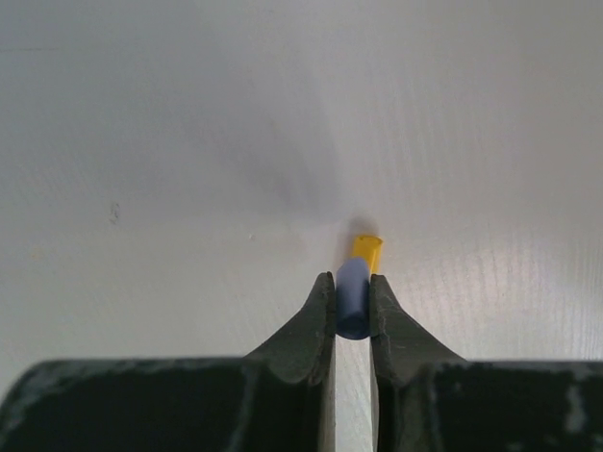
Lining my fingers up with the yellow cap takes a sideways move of 5 millimeters right.
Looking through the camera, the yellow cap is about 169 millimeters away.
